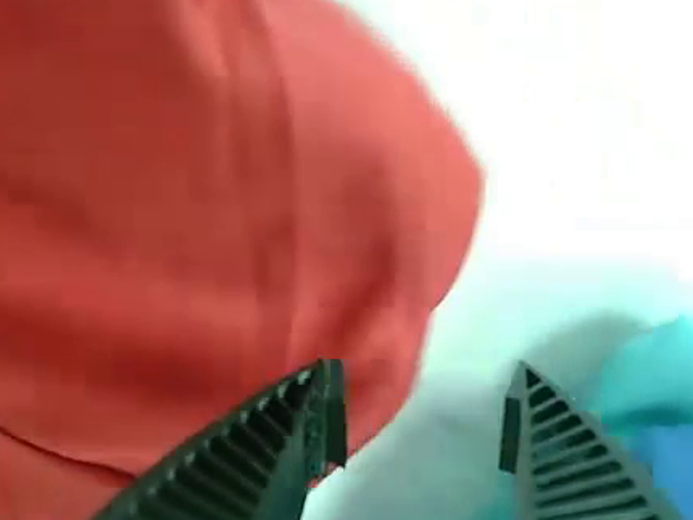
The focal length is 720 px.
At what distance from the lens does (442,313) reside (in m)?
0.160

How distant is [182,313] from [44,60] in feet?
0.181

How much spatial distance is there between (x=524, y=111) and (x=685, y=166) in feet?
0.132

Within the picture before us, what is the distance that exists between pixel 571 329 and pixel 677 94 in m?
0.057

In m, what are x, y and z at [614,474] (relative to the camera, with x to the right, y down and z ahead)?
(0.036, 0.029, 0.095)

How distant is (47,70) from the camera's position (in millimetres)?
143

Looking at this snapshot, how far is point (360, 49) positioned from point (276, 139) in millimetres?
24

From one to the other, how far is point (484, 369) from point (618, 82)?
69 millimetres

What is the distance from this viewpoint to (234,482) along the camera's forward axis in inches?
3.87

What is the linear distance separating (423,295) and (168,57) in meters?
0.069

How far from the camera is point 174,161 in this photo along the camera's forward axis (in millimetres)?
148

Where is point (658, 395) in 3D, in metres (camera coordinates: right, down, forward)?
(0.063, 0.027, 0.143)

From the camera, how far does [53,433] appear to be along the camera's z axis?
0.158 m

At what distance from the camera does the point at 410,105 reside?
0.147 metres

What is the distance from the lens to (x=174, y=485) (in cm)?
9.6

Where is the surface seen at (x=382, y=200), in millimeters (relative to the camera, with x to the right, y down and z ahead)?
(7, -12, 148)

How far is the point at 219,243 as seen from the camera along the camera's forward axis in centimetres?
15.2

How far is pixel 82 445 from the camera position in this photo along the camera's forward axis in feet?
0.522
